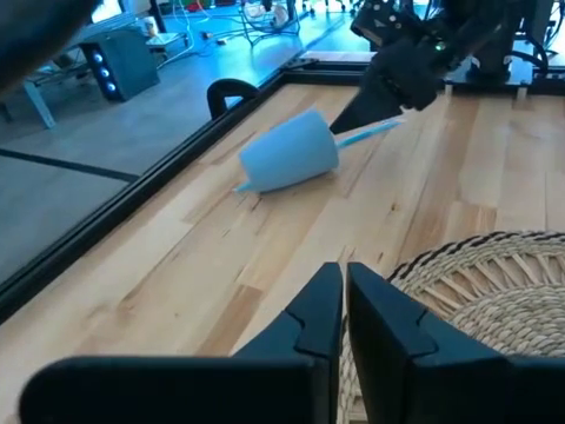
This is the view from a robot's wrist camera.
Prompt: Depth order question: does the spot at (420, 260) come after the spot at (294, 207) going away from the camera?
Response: nope

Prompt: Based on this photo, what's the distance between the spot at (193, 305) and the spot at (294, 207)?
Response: around 16.0 cm

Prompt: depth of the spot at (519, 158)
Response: around 45.1 cm

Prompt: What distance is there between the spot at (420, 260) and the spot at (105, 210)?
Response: around 37.5 cm

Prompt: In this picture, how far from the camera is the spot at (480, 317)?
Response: around 29.3 cm

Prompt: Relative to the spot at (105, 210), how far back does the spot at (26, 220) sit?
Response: around 170.0 cm

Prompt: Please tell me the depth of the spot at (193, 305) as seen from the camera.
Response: around 36.0 cm

